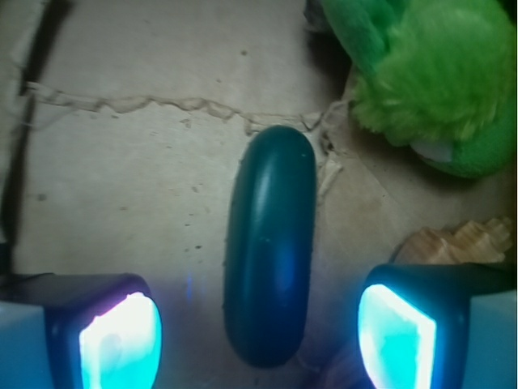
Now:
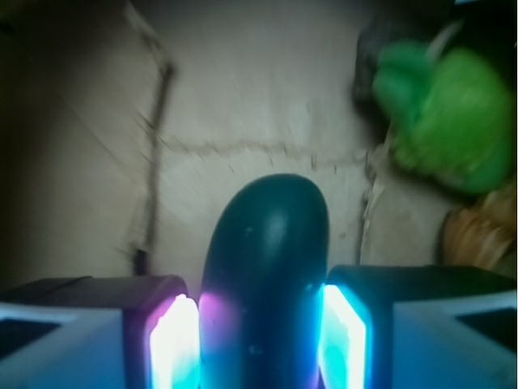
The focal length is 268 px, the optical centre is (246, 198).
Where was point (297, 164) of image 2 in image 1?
[225, 129]
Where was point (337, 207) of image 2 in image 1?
hidden
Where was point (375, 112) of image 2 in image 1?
[335, 63]
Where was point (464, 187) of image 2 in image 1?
[454, 164]
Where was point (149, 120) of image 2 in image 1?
[25, 69]
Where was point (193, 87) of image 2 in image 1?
[89, 25]
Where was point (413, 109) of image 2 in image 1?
[377, 33]
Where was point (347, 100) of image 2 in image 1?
[297, 45]
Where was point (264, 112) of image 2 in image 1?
[182, 58]
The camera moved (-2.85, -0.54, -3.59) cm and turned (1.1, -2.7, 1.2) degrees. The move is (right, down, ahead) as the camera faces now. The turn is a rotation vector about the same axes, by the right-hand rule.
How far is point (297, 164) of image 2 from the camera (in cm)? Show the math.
In image 1: (225, 129)
Lens distortion: small
Without the rotation = (225, 129) rotated by (-1.1, 2.7, -1.2) degrees = (236, 135)
Disparity in x = 236 - 297 = -61 px
Pixels from centre = 236 - 246 = -10 px
Depth = (focal length * move right - pixels from centre * move ahead) / disparity = (268 * (-2.85) - (-10) * (-3.59)) / (-61) = (-763.8 - 35.9) / (-61) = -799.7 / (-61) = 13.1 cm
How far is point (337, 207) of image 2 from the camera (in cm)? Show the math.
In image 1: hidden, so can't triangulate
Depth: about 12.9 cm
